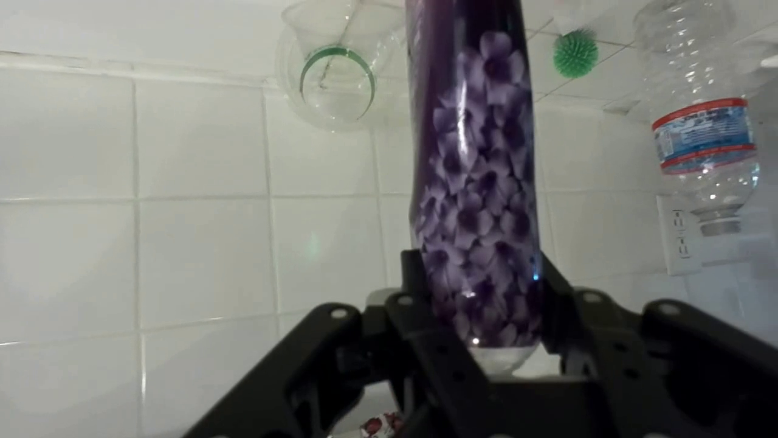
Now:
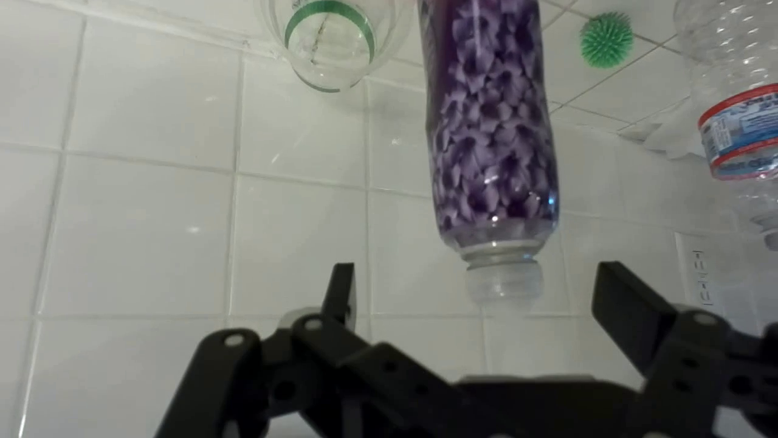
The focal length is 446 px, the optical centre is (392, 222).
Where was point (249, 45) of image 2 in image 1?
[267, 82]
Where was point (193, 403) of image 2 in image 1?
on the gripper
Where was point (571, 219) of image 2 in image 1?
[558, 196]
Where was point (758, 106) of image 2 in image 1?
[693, 121]
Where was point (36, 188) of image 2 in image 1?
[122, 231]
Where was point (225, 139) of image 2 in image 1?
[257, 169]
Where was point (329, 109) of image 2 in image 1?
[339, 128]
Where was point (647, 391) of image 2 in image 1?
on the gripper
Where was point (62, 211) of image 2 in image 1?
[144, 246]
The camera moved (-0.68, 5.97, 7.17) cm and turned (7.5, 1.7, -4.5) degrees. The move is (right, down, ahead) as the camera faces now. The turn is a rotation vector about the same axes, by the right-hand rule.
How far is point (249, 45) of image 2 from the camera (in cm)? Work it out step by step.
Same point in image 1: (267, 82)
Lens distortion: small
Without the rotation = (267, 82) rotated by (-7.5, -1.7, 4.5) degrees = (266, 133)
Disparity in y = 133 − 45 = 88 px
Pixels from centre = 133 − 222 = -89 px
Depth = (focal length × move down − pixels from centre × move ahead) ÷ disparity = (446 × 5.97 − (-89) × 7.17) ÷ 88 = (2662.62 − (-638.13)) ÷ 88 = 3300.75 ÷ 88 = 37.5 cm
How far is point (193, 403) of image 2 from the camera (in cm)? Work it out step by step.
Same point in image 1: it moves with the camera, so can't triangulate
Estimated depth ≈ 8.8 cm
